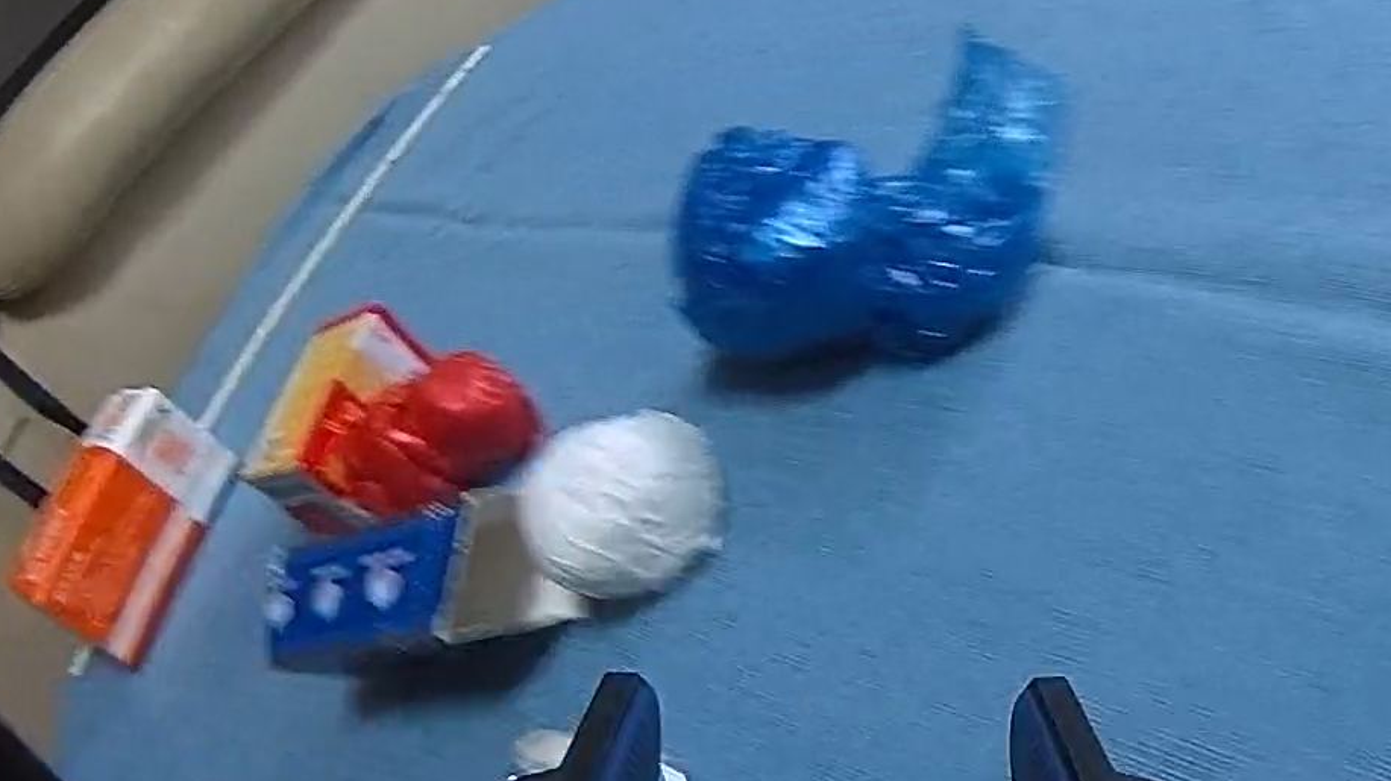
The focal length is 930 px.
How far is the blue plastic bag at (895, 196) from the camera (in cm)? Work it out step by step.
Actual size ≈ 10.4 cm
Edges: (682, 201), (1046, 194)
Size in the image = √((1046 - 682)² + (201 - 194)²) = 364 px
Distance = focal length · actual size / size in the image = 930 · 10.4 / 364 = 26.6 cm
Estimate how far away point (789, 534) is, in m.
0.25
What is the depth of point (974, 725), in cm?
19.8
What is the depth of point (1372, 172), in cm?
24.1
